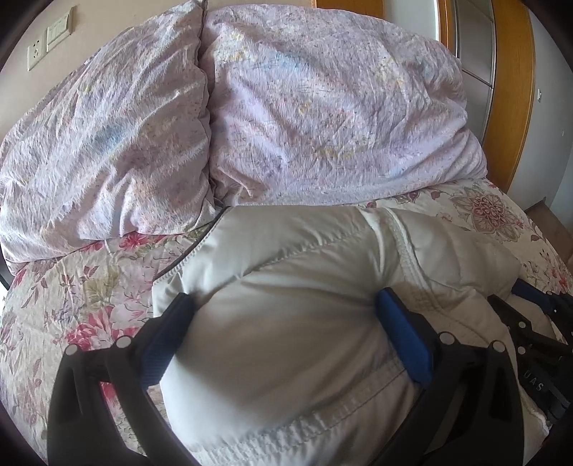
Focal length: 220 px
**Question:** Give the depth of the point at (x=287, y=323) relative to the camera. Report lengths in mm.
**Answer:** About 91 millimetres.

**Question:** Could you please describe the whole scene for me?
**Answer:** A shiny beige fabric item with visible seams lies on a bed covered with a floral sheet, with pale patterned pillows resting behind it. Black gripper parts with blue pads reach in from the bottom and right edges. In the background there are a light wall with a socket plate, some wooden framing and a grey surface.

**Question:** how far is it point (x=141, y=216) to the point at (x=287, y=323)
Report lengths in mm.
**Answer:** approx 244 millimetres

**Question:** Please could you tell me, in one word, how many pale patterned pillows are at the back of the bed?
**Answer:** Two

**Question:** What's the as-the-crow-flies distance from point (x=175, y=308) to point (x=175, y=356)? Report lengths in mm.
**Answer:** Somewhere around 24 millimetres.

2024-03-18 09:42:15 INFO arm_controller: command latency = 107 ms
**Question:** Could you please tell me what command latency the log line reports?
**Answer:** The log line reports a command latency of 107 ms.

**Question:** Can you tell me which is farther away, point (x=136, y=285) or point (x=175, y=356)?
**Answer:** Point (x=136, y=285), by depth.

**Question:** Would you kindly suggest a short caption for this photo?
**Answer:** A robot gripper reaches over shiny beige fabric on a bed.

